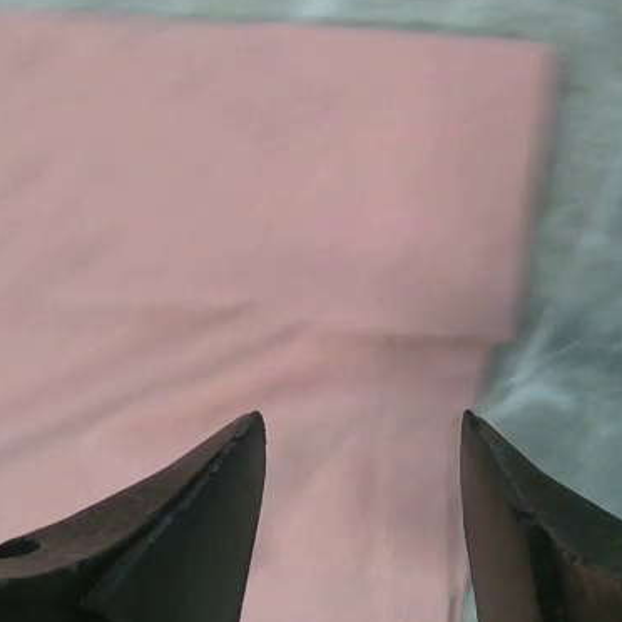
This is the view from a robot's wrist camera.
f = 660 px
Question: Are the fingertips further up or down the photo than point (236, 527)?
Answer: up

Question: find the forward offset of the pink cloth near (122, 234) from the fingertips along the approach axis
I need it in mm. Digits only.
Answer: 86

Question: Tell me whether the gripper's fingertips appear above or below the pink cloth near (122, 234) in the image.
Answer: below

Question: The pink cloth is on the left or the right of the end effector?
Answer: left

